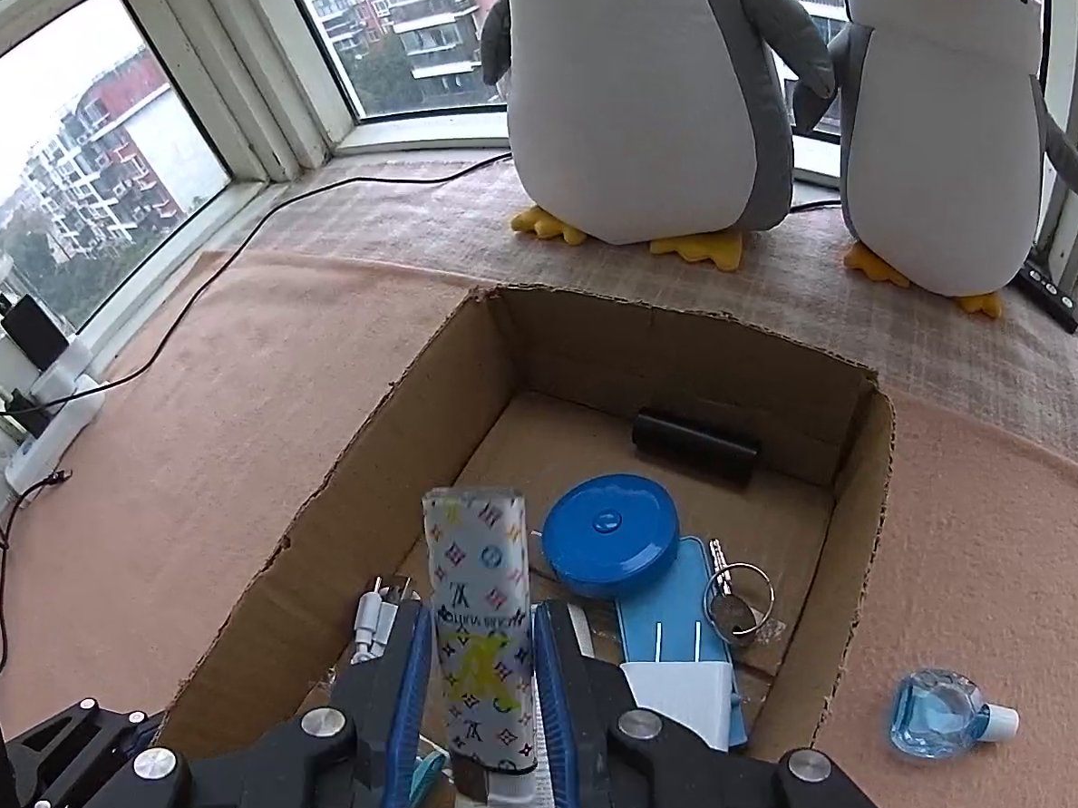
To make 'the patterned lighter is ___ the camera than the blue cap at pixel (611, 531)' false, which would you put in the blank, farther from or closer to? farther from
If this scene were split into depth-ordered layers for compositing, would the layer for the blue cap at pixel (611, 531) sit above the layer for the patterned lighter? no
